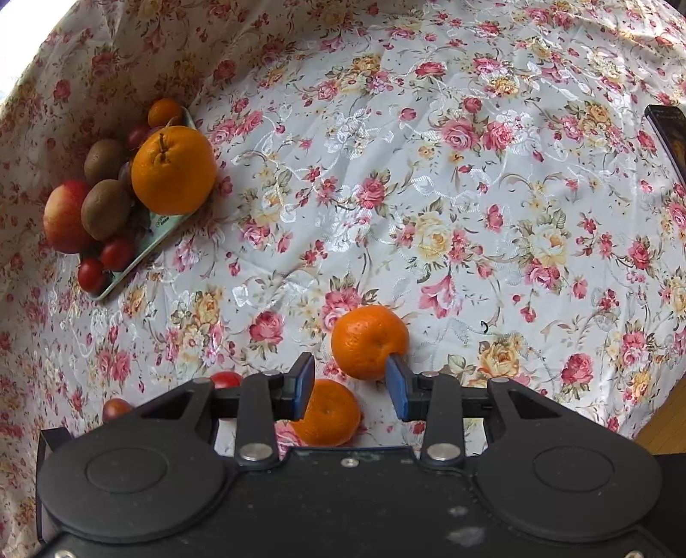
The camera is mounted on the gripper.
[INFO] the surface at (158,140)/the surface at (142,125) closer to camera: The surface at (158,140)
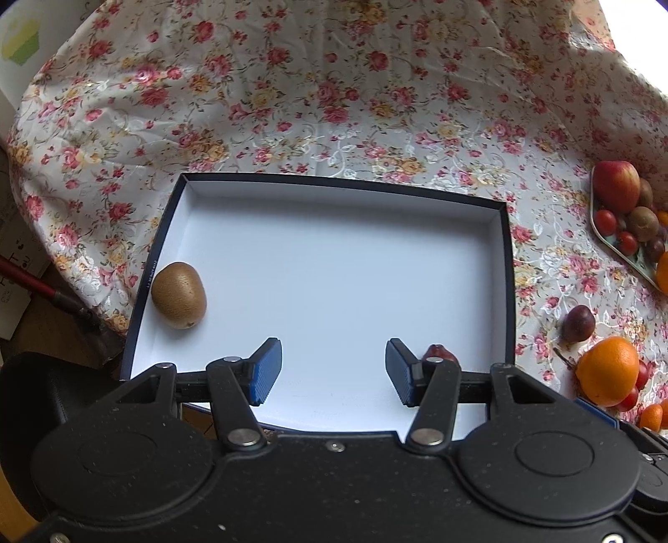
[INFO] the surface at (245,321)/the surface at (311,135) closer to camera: The surface at (245,321)
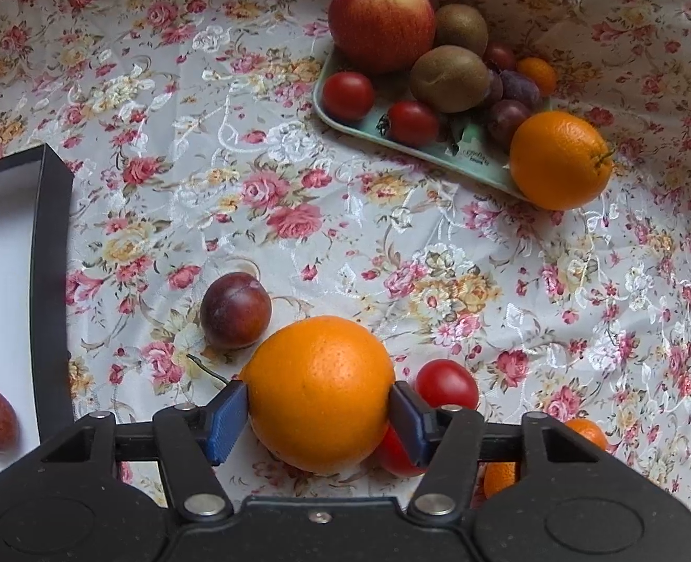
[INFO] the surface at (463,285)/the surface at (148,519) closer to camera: The surface at (148,519)
